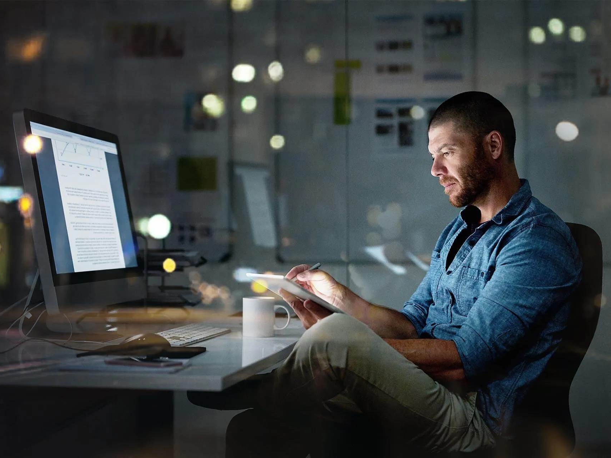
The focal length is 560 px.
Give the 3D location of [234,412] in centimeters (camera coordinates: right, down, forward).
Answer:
(-30, 78, 238)

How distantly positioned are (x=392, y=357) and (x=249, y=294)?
1369 millimetres

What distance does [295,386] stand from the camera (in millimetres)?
1066

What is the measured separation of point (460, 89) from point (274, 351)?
1624mm

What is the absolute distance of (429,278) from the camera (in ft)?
5.57

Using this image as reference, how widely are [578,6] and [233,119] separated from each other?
1.50 metres

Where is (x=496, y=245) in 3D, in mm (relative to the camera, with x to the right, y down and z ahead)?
(458, 39, 1351)

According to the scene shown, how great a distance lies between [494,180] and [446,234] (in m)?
0.27

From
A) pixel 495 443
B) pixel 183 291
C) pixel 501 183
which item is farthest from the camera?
pixel 183 291

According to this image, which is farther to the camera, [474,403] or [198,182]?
[198,182]

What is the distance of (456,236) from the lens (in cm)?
161

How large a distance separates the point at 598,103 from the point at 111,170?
1.92 m

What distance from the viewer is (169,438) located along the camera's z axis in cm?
181

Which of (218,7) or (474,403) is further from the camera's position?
(218,7)

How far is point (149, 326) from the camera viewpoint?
1602 mm

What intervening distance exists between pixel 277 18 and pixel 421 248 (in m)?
1.16

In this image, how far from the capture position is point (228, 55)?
242 centimetres

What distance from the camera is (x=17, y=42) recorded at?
2.51m

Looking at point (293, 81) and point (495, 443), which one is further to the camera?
point (293, 81)

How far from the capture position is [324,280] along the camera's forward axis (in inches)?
62.7

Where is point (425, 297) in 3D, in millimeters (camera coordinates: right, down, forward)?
(364, 206, 1699)

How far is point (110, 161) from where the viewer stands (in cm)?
157

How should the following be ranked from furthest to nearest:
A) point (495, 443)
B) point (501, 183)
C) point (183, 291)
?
1. point (183, 291)
2. point (501, 183)
3. point (495, 443)
